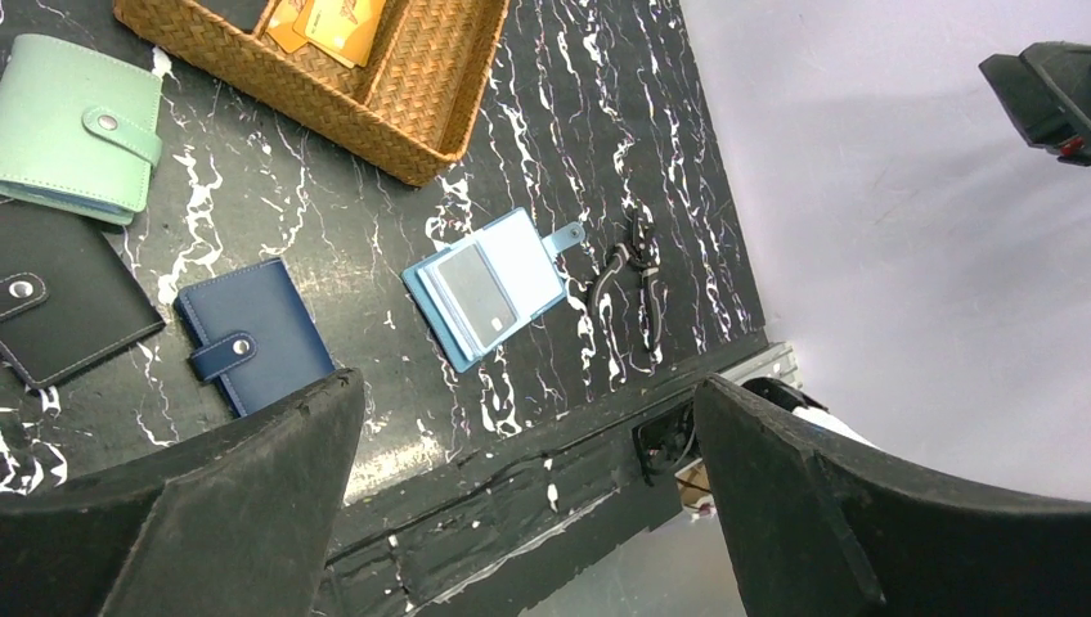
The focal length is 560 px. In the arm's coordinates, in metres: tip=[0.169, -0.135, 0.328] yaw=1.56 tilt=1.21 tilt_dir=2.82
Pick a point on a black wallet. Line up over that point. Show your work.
Black wallet: pixel (58, 302)
Where the gripper would land: (244, 412)
Gap right in the image ~ -0.110 m
Gap up in the image ~ 0.060 m
Image right, in the arm's axes = (cos(yaw), sin(yaw)) = (cos(1.56), sin(1.56)) = (0.011, 1.000)
Image up, in the arm's axes = (-sin(yaw), cos(yaw)) = (-1.000, 0.011)
Move = gap right * image right + gap up * image up = -0.110 * (0.011, 1.000) + 0.060 * (-1.000, 0.011) = (-0.061, -0.109) m
New position = tip + move = (0.169, -0.135) + (-0.061, -0.109) = (0.108, -0.244) m
Distance to move = sqrt((-0.061)**2 + (-0.109)**2) = 0.125 m
Lined up already (within 0.02 m)? 0.125 >= 0.02, so no
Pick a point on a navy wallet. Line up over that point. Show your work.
Navy wallet: pixel (251, 334)
Where the gripper would land: (244, 412)
Gap right in the image ~ -0.006 m
Gap up in the image ~ 0.052 m
Image right, in the arm's axes = (cos(yaw), sin(yaw)) = (cos(1.56), sin(1.56)) = (0.011, 1.000)
Image up, in the arm's axes = (-sin(yaw), cos(yaw)) = (-1.000, 0.011)
Move = gap right * image right + gap up * image up = -0.006 * (0.011, 1.000) + 0.052 * (-1.000, 0.011) = (-0.052, -0.005) m
New position = tip + move = (0.169, -0.135) + (-0.052, -0.005) = (0.117, -0.140) m
Distance to move = sqrt((-0.052)**2 + (-0.005)**2) = 0.052 m
Lined up already (within 0.02 m)? 0.052 >= 0.02, so no
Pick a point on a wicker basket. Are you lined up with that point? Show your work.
Wicker basket: pixel (322, 109)
Where the gripper would land: (244, 412)
Gap right in the image ~ 0.021 m
Gap up in the image ~ 0.226 m
Image right, in the arm's axes = (cos(yaw), sin(yaw)) = (cos(1.56), sin(1.56)) = (0.011, 1.000)
Image up, in the arm's axes = (-sin(yaw), cos(yaw)) = (-1.000, 0.011)
Move = gap right * image right + gap up * image up = 0.021 * (0.011, 1.000) + 0.226 * (-1.000, 0.011) = (-0.226, 0.023) m
New position = tip + move = (0.169, -0.135) + (-0.226, 0.023) = (-0.057, -0.112) m
Distance to move = sqrt((-0.226)**2 + 0.023**2) = 0.227 m
Lined up (within 0.02 m)? 0.227 >= 0.02, so no
